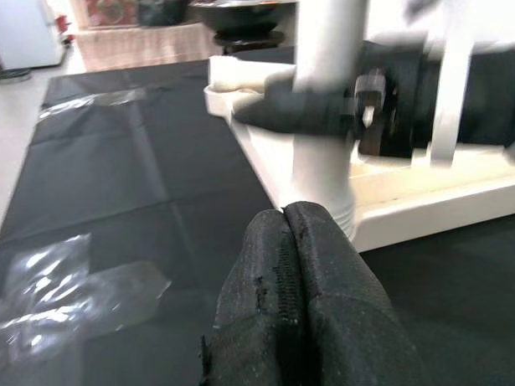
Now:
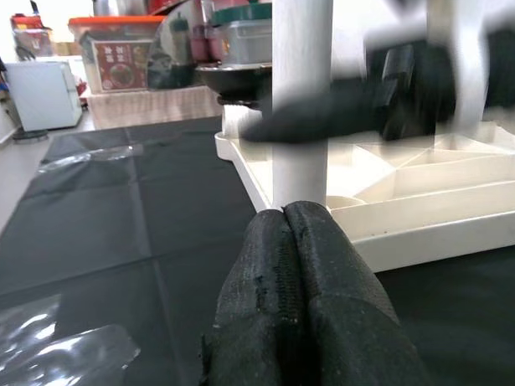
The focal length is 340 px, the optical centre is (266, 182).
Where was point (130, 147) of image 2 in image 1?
[132, 92]
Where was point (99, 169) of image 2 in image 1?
[103, 114]
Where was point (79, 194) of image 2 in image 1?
[87, 139]
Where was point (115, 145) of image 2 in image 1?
[115, 89]
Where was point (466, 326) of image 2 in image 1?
[459, 261]
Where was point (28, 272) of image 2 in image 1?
[52, 214]
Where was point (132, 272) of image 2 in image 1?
[152, 215]
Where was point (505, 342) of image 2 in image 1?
[490, 275]
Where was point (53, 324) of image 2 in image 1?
[87, 260]
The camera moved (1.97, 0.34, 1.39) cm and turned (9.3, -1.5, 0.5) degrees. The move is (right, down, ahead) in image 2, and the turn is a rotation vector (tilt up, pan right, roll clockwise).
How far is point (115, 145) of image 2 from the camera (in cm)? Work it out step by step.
Same point in image 1: (115, 89)
Lens distortion: small
Without the rotation = (115, 89) rotated by (-9.3, 1.5, -0.5) degrees = (129, 148)
Parallax in x = 129 - 115 = 14 px
Pixels from centre = 129 - 266 = -137 px
Depth = (focal length * move right - pixels from centre * move ahead) / parallax = (340 * 1.97 - (-137) * 1.39) / 14 = (669.8 - (-190.43)) / 14 = 860.23 / 14 = 61.4 cm
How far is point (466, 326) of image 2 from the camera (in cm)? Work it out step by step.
Same point in image 1: (459, 261)
Lens distortion: small
Without the rotation = (459, 261) rotated by (-9.3, 1.5, -0.5) degrees = (483, 322)
Parallax in x = 483 - 466 = 17 px
Pixels from centre = 483 - 266 = 217 px
Depth = (focal length * move right - pixels from centre * move ahead) / parallax = (340 * 1.97 - 217 * 1.39) / 17 = (669.8 - 301.63) / 17 = 368.17 / 17 = 21.7 cm
